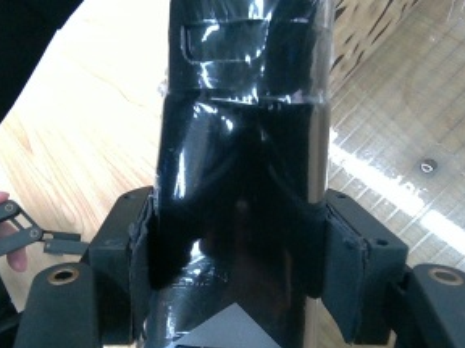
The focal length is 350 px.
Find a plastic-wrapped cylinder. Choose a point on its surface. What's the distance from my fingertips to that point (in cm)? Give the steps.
Where the fingertips would meet: at (229, 213), depth ≈ 11.2 cm
Plastic-wrapped cylinder: at (241, 184), depth ≈ 7.5 cm
Forward = object depth - fingertip depth = 7.5 - 11.2 = -3.7 cm
Right of the fingertips ≈ 0.0 cm
Down from the fingertips ≈ -0.8 cm
Total distance = √(forward² + right² + down²) = √((-3.7)² + 0.0² + (-0.8)²) = 3.8 cm
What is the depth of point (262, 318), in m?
0.08
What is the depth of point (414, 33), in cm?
21.9
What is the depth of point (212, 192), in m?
0.08
